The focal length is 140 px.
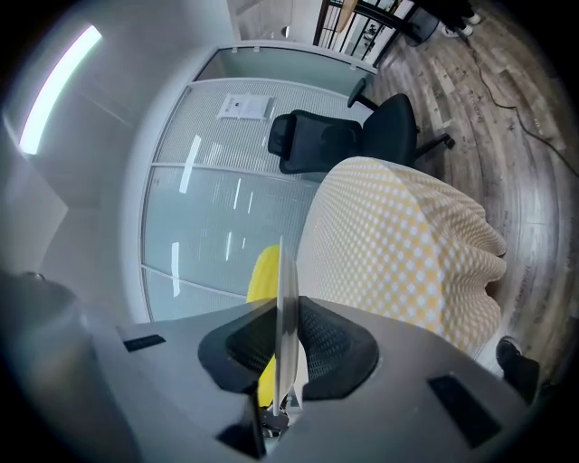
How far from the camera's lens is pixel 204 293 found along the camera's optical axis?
110.3 centimetres

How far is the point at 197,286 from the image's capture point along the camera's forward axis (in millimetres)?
1096

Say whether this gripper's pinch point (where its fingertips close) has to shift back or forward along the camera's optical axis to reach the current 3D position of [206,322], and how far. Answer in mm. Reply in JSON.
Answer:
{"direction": "back", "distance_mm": 49}

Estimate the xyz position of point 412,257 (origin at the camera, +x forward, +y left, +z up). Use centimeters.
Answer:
(14.0, -15.7, -3.4)

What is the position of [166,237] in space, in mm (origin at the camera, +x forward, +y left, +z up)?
(1055, 1198, -60)

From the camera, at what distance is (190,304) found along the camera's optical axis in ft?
3.60

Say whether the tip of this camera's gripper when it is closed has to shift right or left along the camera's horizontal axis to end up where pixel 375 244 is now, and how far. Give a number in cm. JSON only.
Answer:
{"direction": "right", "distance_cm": 16.0}

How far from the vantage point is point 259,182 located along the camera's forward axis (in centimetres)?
108.6

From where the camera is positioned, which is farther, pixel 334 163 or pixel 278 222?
pixel 278 222

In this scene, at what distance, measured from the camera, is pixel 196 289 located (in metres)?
1.10

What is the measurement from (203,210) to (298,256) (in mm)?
903

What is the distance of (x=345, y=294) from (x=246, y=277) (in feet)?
3.32

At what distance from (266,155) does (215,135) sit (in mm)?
550

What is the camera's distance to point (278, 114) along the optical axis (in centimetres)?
105.2

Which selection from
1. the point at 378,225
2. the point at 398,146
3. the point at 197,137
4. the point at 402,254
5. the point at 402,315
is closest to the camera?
the point at 402,315

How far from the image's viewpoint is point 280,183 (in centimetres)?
109.7

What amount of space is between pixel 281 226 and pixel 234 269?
55.6cm

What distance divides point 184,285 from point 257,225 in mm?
954

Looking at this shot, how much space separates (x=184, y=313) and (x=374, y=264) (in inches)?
68.38

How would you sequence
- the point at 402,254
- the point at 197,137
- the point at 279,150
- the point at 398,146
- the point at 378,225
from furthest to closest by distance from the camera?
the point at 197,137
the point at 279,150
the point at 398,146
the point at 378,225
the point at 402,254

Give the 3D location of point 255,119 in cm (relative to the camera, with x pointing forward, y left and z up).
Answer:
(104.2, 31.8, 103.3)

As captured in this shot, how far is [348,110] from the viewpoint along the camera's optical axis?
1084mm

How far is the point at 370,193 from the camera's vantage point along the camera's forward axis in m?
0.26

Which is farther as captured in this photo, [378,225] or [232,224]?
[232,224]

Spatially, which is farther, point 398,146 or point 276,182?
point 276,182

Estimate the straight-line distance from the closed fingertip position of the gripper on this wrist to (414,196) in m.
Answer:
0.21

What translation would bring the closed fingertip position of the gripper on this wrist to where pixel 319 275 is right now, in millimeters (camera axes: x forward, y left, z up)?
(372, -115, -108)
